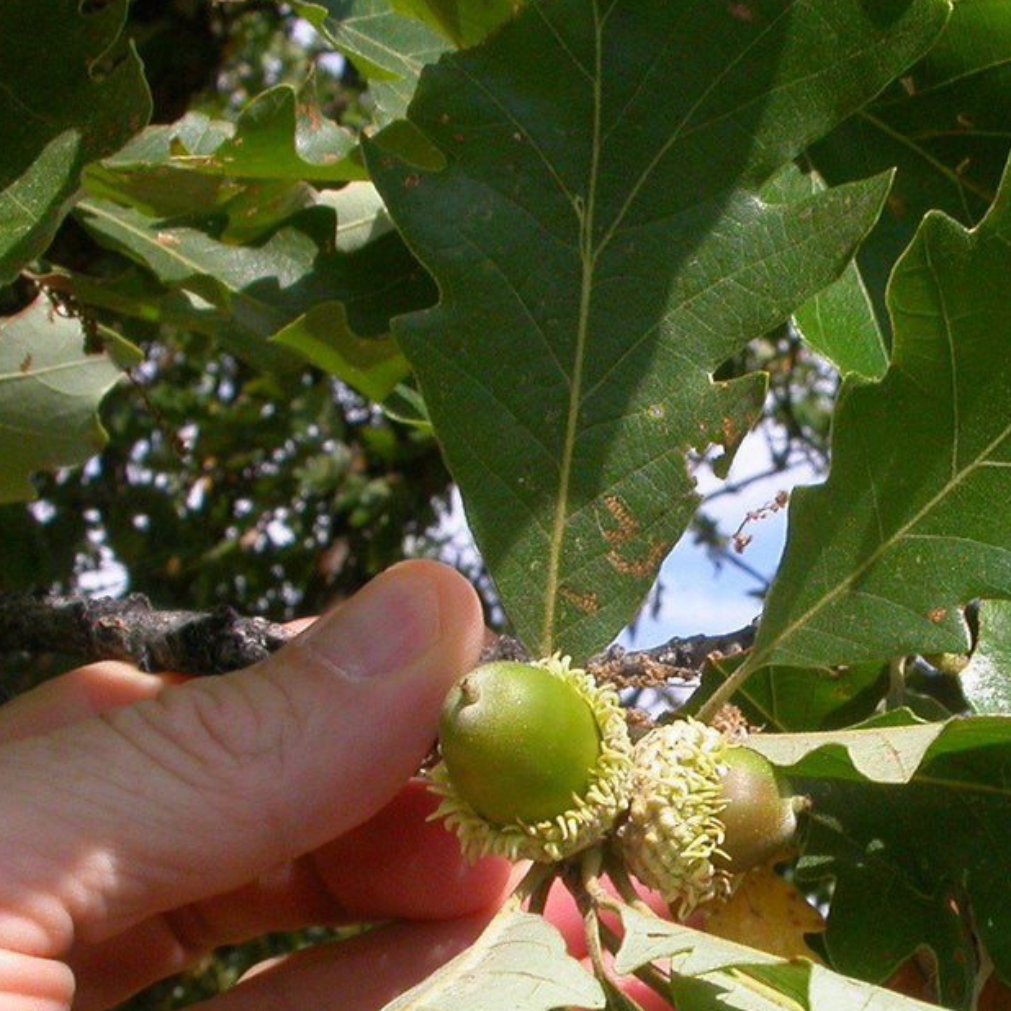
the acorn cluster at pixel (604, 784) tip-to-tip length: 4.0cm
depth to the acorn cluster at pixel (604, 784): 26.9cm
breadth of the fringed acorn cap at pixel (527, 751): 2.4cm
